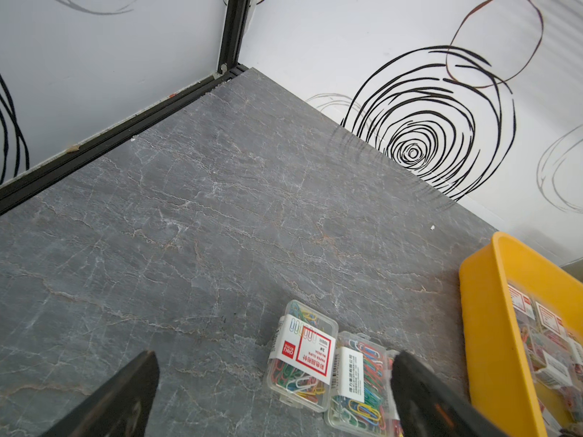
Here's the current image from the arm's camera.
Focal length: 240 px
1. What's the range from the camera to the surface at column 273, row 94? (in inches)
18.6in
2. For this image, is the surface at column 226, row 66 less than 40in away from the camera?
yes
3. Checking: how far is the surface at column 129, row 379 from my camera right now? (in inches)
2.9in
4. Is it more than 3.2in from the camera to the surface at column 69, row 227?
yes
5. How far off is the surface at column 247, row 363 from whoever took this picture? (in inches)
8.0in
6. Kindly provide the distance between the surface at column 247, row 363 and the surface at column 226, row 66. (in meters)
0.535m
